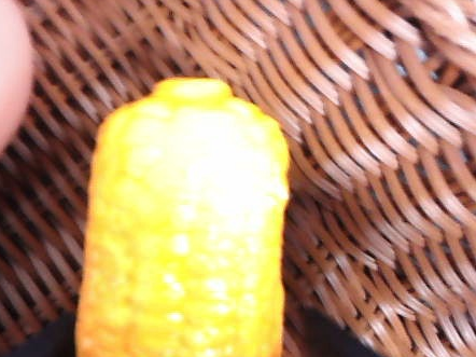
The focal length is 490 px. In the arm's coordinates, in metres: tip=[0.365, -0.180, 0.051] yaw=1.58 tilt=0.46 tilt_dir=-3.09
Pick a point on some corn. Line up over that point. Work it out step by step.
Corn: at (180, 315)
Where the gripper would land: (196, 323)
Error right in the image ≈ -0.002 m
Error up in the image ≈ 0.007 m
Image right, in the arm's axes = (cos(yaw), sin(yaw)) = (cos(1.58), sin(1.58)) = (-0.009, 1.000)
Image up, in the arm's axes = (-sin(yaw), cos(yaw)) = (-1.000, -0.009)
Move = error right × image right + error up × image up = -0.002 × (-0.009, 1.000) + 0.007 × (-1.000, -0.009) = (-0.007, -0.002) m
Target = tip + move = (0.365, -0.180) + (-0.007, -0.002) = (0.358, -0.182) m
Length of the move = √((-0.007)² + (-0.002)²) = 0.007 m
Lined up already (within 0.02 m)? 0.007 < 0.02, so yes
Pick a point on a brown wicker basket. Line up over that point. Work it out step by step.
Brown wicker basket: at (389, 67)
Where the gripper would land: (196, 323)
Error right in the image ≈ 0.043 m
Error up in the image ≈ 0.058 m
Image right, in the arm's axes = (cos(yaw), sin(yaw)) = (cos(1.58), sin(1.58)) = (-0.009, 1.000)
Image up, in the arm's axes = (-sin(yaw), cos(yaw)) = (-1.000, -0.009)
Move = error right × image right + error up × image up = 0.043 × (-0.009, 1.000) + 0.058 × (-1.000, -0.009) = (-0.058, 0.042) m
Target = tip + move = (0.365, -0.180) + (-0.058, 0.042) = (0.307, -0.138) m
Length of the move = √((-0.058)² + 0.042²) = 0.072 m
Lined up already (within 0.02 m)? 0.072 ≥ 0.02, so no
